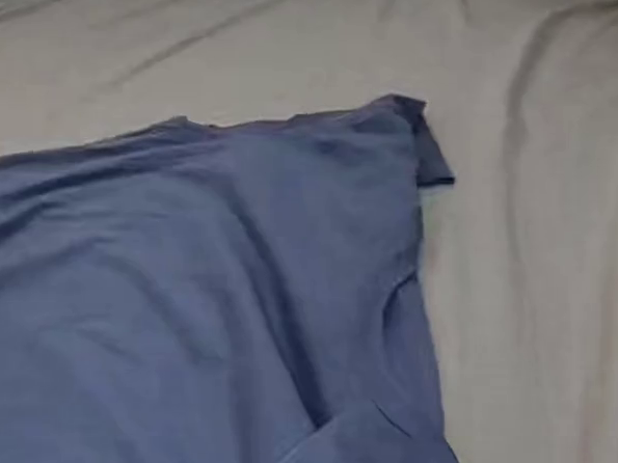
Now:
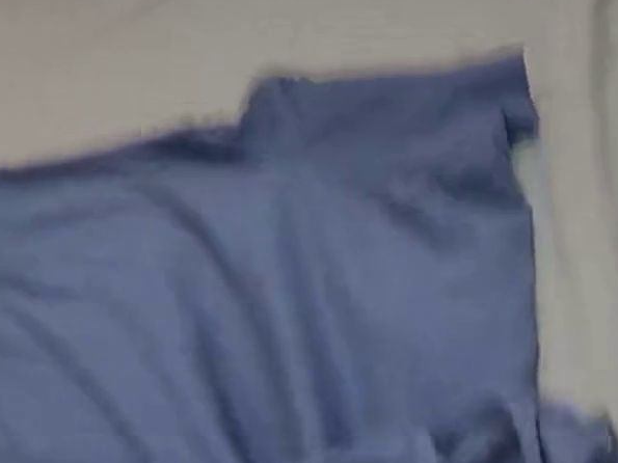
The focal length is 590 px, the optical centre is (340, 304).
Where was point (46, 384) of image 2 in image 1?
[32, 383]
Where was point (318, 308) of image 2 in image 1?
[267, 324]
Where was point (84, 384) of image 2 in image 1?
[67, 383]
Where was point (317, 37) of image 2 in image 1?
[269, 111]
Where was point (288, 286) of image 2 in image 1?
[242, 307]
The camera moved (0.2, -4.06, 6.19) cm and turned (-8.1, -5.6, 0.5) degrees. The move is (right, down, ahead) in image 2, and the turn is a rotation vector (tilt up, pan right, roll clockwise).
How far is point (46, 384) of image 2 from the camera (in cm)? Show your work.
In image 1: (32, 383)
Lens distortion: too large to triangulate
Depth by eye: about 29.0 cm
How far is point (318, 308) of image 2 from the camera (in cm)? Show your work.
In image 1: (267, 324)
Lens distortion: small
Corrected for the turn = (267, 324) rotated by (8.1, 5.6, -0.5) degrees = (325, 241)
Disparity in y = 241 - 308 = -67 px
Pixels from centre = 241 - 304 = -63 px
Depth = (focal length * move down - pixels from centre * move ahead) / disparity = (590 * (-4.06) - (-63) * 6.19) / (-67) = (-2395.4 - (-389.97)) / (-67) = -2005.43 / (-67) = 29.9 cm
